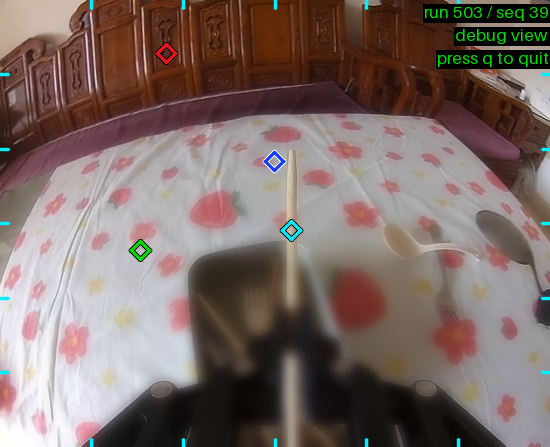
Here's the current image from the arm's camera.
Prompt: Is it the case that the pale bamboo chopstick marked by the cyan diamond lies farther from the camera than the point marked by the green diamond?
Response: no

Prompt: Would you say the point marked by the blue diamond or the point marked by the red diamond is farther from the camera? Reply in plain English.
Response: The farther one is the point marked by the red diamond.

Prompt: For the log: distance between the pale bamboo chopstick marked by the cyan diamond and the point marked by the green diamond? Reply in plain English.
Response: roughly 281 mm

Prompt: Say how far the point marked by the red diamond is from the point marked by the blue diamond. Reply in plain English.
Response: Just about 948 mm.

